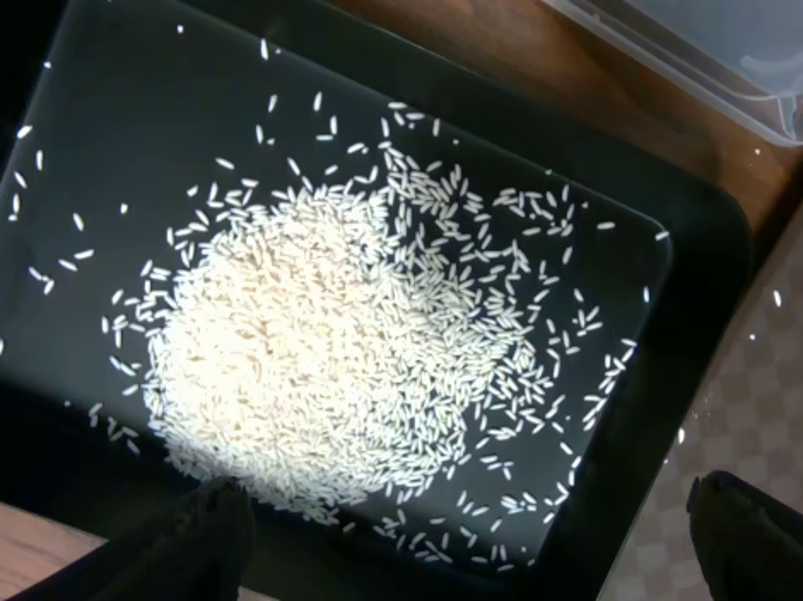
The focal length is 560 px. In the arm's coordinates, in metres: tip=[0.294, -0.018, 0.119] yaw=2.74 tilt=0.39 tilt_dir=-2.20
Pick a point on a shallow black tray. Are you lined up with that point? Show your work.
Shallow black tray: pixel (5, 446)
Where the gripper would land: (435, 369)
Gap right in the picture: about -0.157 m
Gap up in the picture: about -0.025 m
Picture right, in the arm's axes = (cos(yaw), sin(yaw)) = (cos(2.74), sin(2.74)) = (-0.920, 0.391)
Picture up, in the arm's axes = (-sin(yaw), cos(yaw)) = (-0.391, -0.920)
Move = gap right * picture right + gap up * picture up = -0.157 * (-0.920, 0.391) + (-0.025) * (-0.391, -0.920) = (0.154, -0.038) m
Goal = tip + move = (0.294, -0.018) + (0.154, -0.038) = (0.448, -0.056) m
Distance to move = sqrt(0.154^2 + (-0.038)^2) = 0.159 m
Lined up (within 0.02 m)? 0.159 >= 0.02, so no
